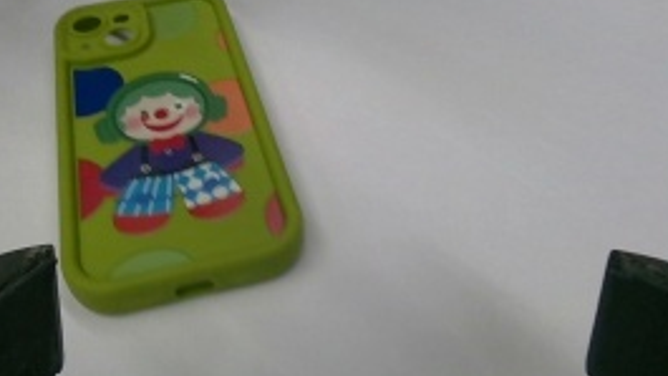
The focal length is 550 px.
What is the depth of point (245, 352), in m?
0.16
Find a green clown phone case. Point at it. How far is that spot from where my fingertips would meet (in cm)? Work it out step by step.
Where the fingertips would meet: at (313, 254), depth ≈ 11.2 cm
Green clown phone case: at (182, 218), depth ≈ 17.4 cm
Forward = object depth − fingertip depth = 17.4 − 11.2 = 6.2 cm
Right of the fingertips ≈ -3.6 cm
Down from the fingertips ≈ -0.8 cm
Total distance = √(forward² + right² + down²) = √(6.2² + (-3.6)² + (-0.8)²) = 7.2 cm
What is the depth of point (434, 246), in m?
0.18
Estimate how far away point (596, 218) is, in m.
0.18
